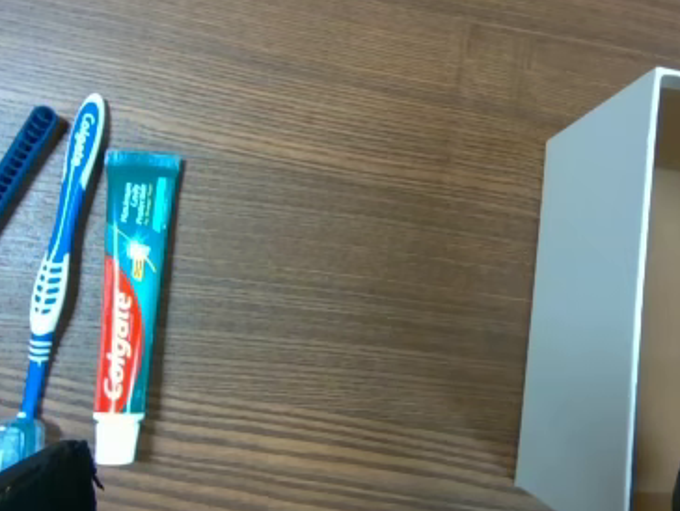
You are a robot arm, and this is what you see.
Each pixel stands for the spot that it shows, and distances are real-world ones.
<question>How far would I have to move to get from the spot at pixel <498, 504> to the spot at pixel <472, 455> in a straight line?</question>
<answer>1 inch</answer>
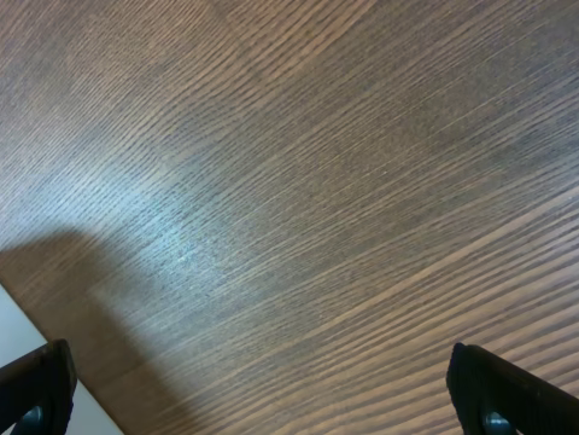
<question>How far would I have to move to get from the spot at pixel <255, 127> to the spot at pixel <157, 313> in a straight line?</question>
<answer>5 inches</answer>
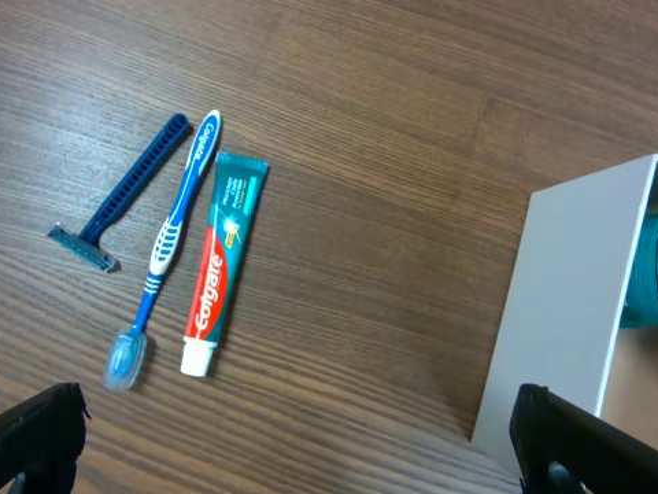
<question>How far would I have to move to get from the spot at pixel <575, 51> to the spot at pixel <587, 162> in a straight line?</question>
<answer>3 inches</answer>
